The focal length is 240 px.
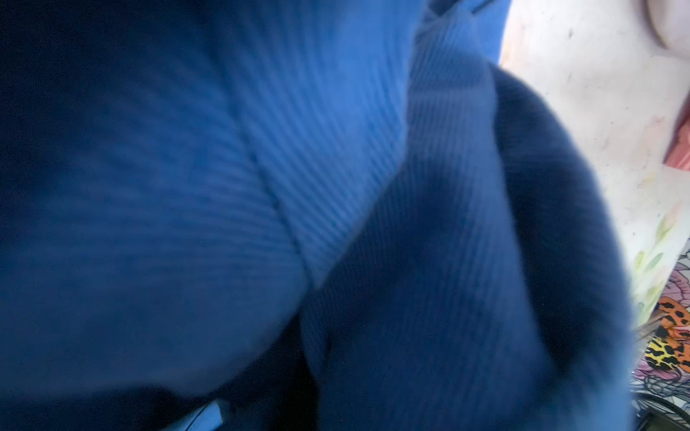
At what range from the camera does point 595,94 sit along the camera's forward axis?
214mm

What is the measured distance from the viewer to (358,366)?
6.1 cm

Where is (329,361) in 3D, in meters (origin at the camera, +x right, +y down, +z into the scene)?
(-0.002, 0.041, 0.069)

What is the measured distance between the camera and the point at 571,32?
7.17 inches

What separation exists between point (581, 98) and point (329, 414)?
0.293m

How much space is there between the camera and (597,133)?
232 millimetres

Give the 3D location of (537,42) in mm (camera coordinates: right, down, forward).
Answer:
(143, -110, 173)

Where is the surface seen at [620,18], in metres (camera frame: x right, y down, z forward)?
(0.231, -0.145, 0.197)

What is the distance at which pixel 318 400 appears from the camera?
6.2 centimetres

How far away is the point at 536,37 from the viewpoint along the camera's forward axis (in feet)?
0.560

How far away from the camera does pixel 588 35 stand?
0.189m

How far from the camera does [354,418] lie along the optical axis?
56mm

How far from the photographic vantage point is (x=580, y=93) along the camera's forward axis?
0.206m
